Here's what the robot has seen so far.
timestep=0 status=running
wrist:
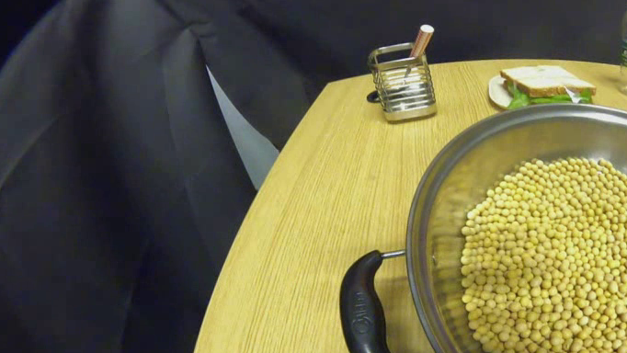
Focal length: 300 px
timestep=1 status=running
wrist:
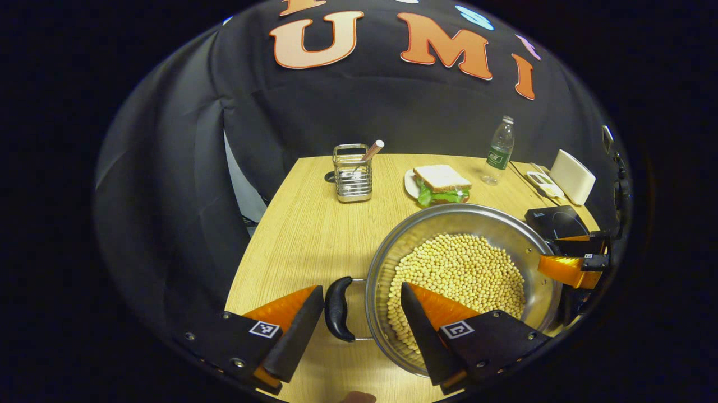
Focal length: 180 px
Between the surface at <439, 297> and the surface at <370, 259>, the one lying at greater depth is the surface at <370, 259>.
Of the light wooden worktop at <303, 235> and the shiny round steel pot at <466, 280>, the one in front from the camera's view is the shiny round steel pot.
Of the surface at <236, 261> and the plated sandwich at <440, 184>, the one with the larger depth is the surface at <236, 261>.
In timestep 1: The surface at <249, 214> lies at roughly six hundred sixteen millimetres from the camera.
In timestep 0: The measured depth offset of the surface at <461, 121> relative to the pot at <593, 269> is two hundred twenty-three millimetres.
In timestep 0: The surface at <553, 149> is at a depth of one hundred eighty-eight millimetres.
